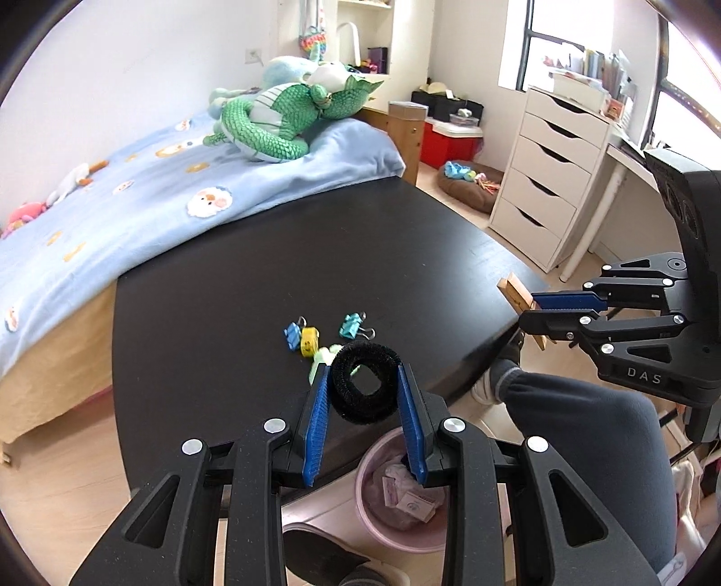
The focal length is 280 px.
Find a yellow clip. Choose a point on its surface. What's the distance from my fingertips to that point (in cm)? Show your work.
Where the fingertips would meet: pixel (363, 377), depth ≈ 13.1 cm
Yellow clip: pixel (309, 334), depth ≈ 26.4 cm
Ahead = object depth − fingertip depth = 26.4 − 13.1 = 13.3 cm
Right of the fingertips ≈ -5.2 cm
Down from the fingertips ≈ -0.6 cm
Distance = √(ahead² + right² + down²) = √(13.3² + (-5.2)² + (-0.6)²) = 14.3 cm
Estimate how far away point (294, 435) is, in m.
0.078
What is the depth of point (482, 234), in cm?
42.5
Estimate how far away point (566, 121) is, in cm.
59.1
